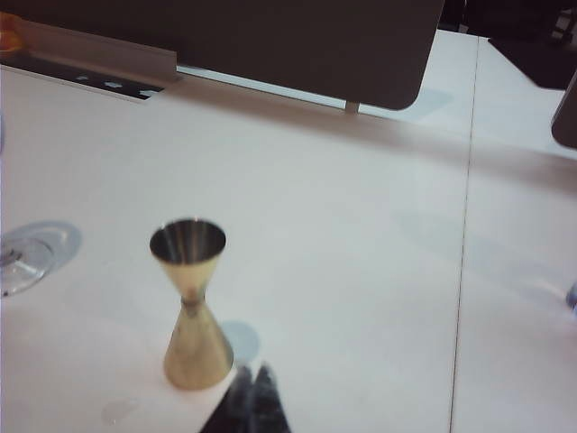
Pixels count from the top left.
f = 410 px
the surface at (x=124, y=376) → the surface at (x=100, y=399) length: 21 millimetres
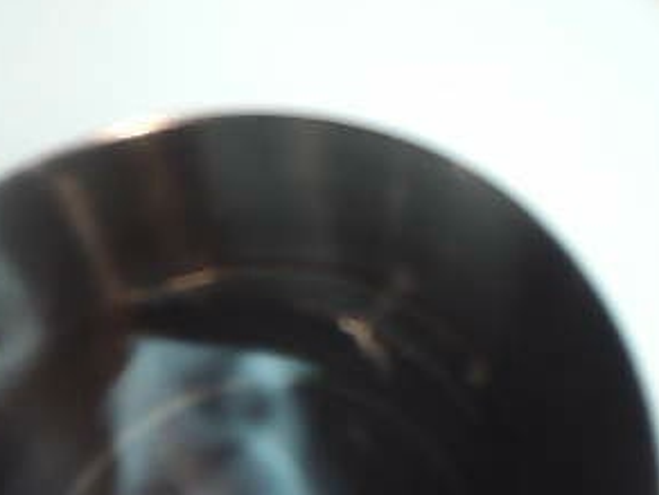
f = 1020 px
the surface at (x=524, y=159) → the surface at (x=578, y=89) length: 52 millimetres
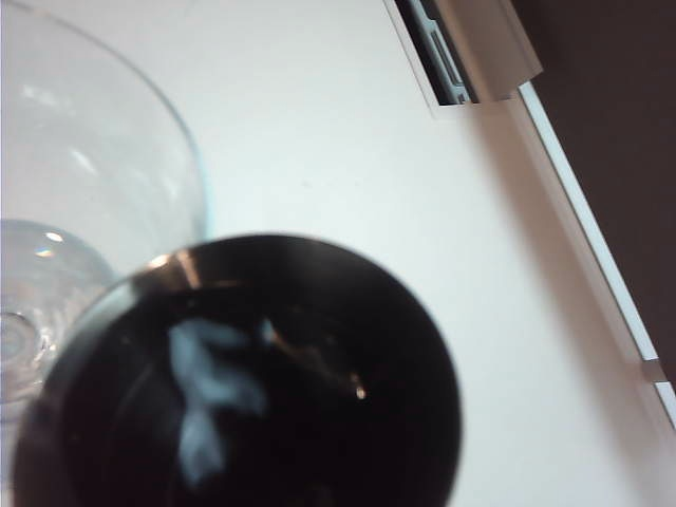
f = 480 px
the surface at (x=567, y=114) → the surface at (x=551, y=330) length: 217 millimetres
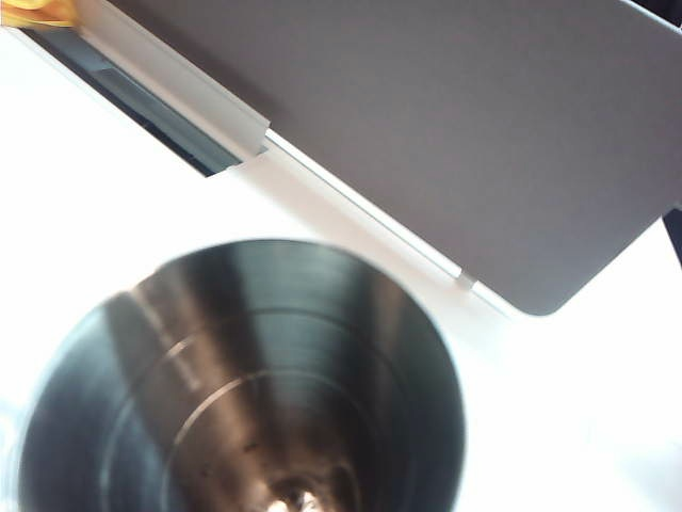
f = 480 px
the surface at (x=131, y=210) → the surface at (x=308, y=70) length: 255 millimetres
